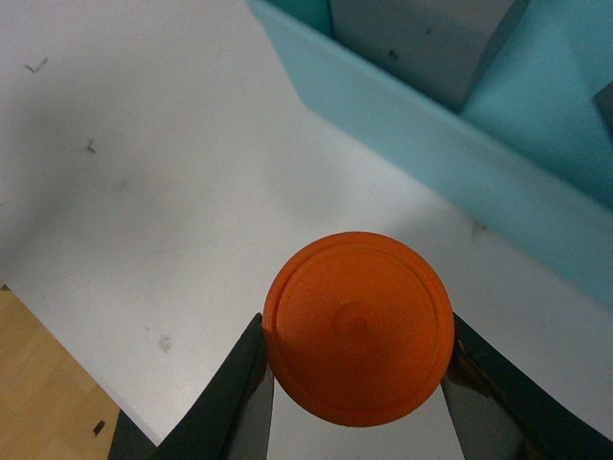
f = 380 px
how far away is pixel (599,130) from the camera in this shot
(A) 238mm (B) 135mm
-> A
how far away is the orange cylinder at (356,327) from the camera in this shot
(A) 87mm (B) 49mm (C) 28mm
-> A
how far away is pixel (516,137) from the camera in this shot
(A) 245mm (B) 112mm (C) 166mm
-> A
how far away is pixel (327,220) from the camera in this shot
(A) 151mm (B) 252mm (C) 421mm
-> B
how far away is pixel (208,260) from the camera in this shot
(A) 660mm (B) 257mm (C) 412mm (D) 161mm
-> B
how far away is pixel (104,297) from the camera in this shot
(A) 71mm (B) 137mm (C) 262mm (D) 504mm
-> C
Pixel (347,340) vs pixel (545,361), which is nearer the lens?
(A) pixel (545,361) (B) pixel (347,340)
-> B
How far apart are pixel (327,220) and the orange cylinder at (356,327) in real space, point to point?
(A) 86mm (B) 168mm
-> B
